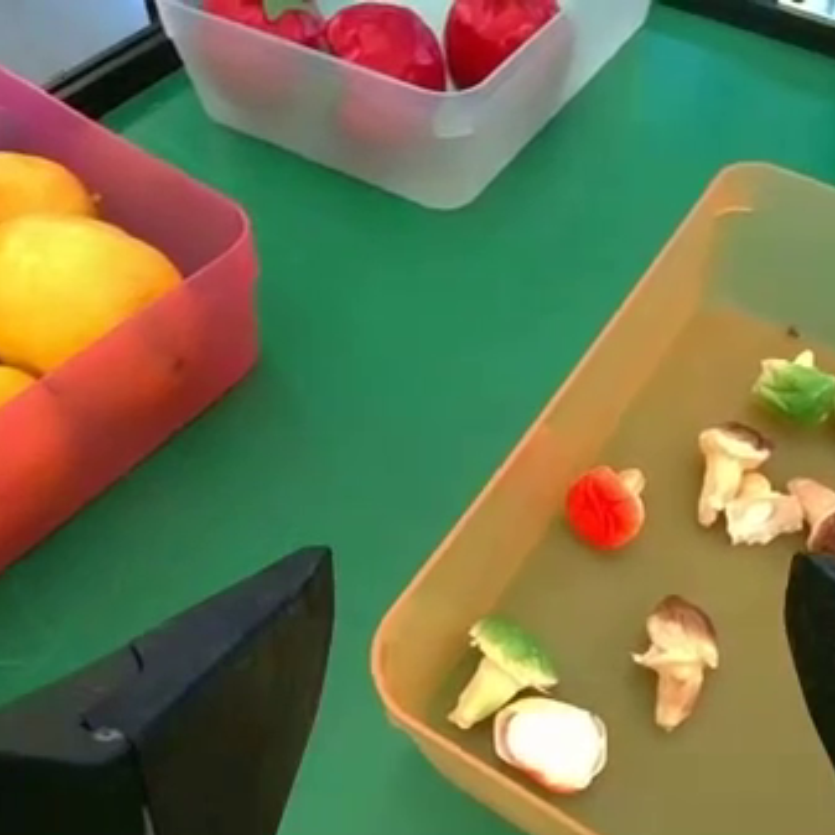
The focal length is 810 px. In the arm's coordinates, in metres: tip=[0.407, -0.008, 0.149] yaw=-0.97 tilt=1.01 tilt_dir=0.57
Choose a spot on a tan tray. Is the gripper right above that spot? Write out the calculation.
Tan tray: pixel (799, 268)
Going straight down, the gripper lands at: (490, 798)
Offset right in the picture ~ 0.130 m
Offset up in the picture ~ 0.207 m
Picture right, in the arm's axes = (cos(yaw), sin(yaw)) = (cos(-0.97), sin(-0.97)) = (0.565, -0.825)
Picture up, in the arm's axes = (-sin(yaw), cos(yaw)) = (0.825, 0.565)
Move = offset right * picture right + offset up * picture up = 0.130 * (0.565, -0.825) + 0.207 * (0.825, 0.565) = (0.244, 0.010) m
Target = tip + move = (0.407, -0.008) + (0.244, 0.010) = (0.651, 0.002) m
Distance to move = sqrt(0.244**2 + 0.010**2) = 0.244 m
Lined up (within 0.02 m)? 0.244 >= 0.02, so no
